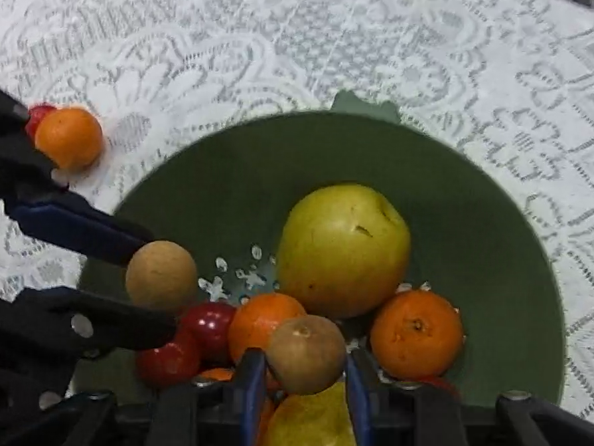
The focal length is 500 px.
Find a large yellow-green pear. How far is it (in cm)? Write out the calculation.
Position in the image: (345, 247)
Edge pixels: (281, 234), (407, 268)
Apparent size = √((407 − 281)² + (268 − 234)²) = 131 px
Actual size ≈ 6.2 cm
Distance = focal length × actual size / apparent size = 500 × 6.2 / 131 = 23.7 cm
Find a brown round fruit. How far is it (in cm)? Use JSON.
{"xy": [306, 353], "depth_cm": 14.3}
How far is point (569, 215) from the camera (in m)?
0.295
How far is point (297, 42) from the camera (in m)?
0.377
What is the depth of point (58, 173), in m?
0.145
